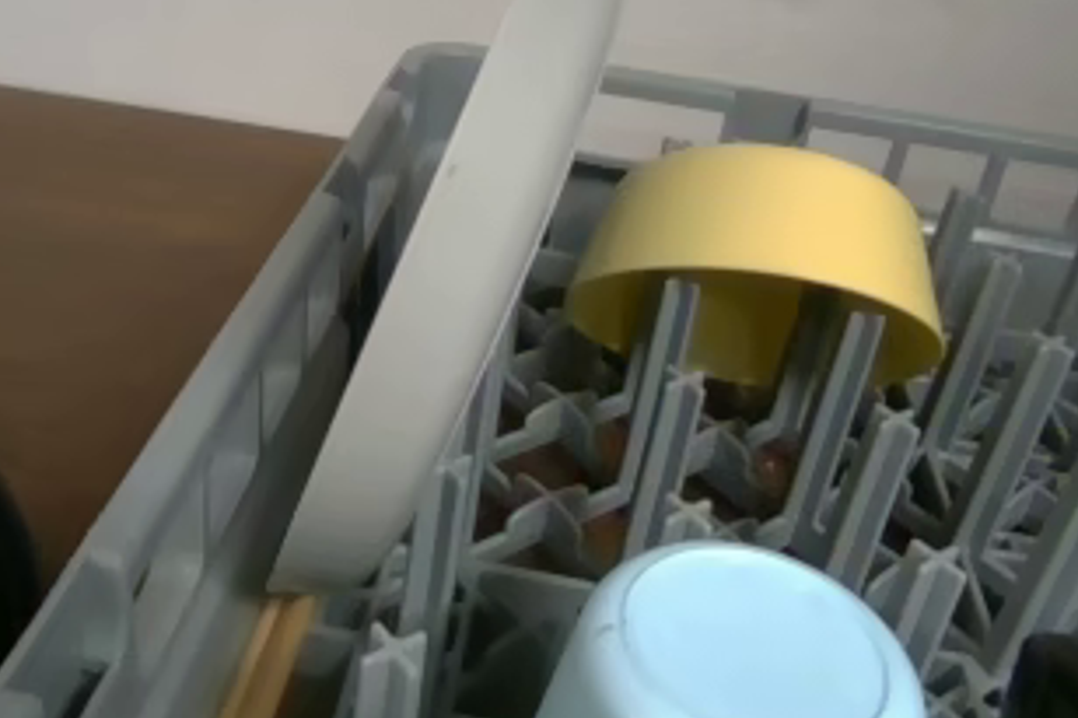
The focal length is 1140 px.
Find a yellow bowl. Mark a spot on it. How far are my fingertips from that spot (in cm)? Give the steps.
Where the fingertips would meet: pixel (449, 688), depth ~ 9.5 cm
Yellow bowl: pixel (761, 218), depth ~ 32.0 cm
Forward = object depth - fingertip depth = 32.0 - 9.5 = 22.5 cm
Right of the fingertips ~ 8.7 cm
Down from the fingertips ~ -4.9 cm
Total distance = sqrt(forward**2 + right**2 + down**2) = sqrt(22.5**2 + 8.7**2 + (-4.9)**2) = 24.6 cm
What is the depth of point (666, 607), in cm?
19.3
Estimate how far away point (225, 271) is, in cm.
49.9
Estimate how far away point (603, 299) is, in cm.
36.7
